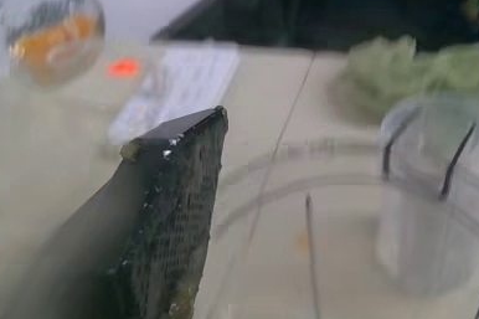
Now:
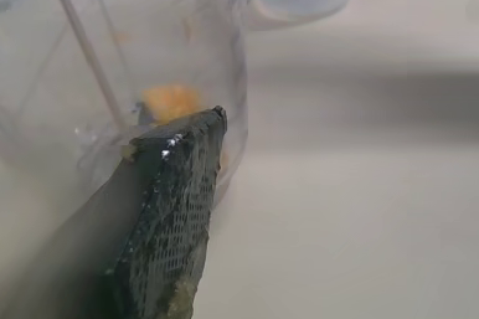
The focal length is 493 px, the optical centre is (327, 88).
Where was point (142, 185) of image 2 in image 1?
on the gripper
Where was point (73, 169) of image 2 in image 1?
out of view
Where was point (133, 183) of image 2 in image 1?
on the gripper
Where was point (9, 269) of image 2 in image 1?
out of view
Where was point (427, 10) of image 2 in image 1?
out of view
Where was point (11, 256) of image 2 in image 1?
out of view
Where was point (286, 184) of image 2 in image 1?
out of view
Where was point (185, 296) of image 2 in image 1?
on the gripper
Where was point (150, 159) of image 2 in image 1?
on the gripper
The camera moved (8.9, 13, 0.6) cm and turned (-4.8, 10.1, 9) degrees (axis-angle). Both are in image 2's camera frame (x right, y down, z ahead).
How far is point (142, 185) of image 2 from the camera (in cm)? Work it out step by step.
In image 1: it moves with the camera, so can't triangulate
Depth ~ 6.6 cm
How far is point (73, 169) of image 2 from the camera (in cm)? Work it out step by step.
In image 1: out of view, so can't triangulate
Depth ~ 18.1 cm
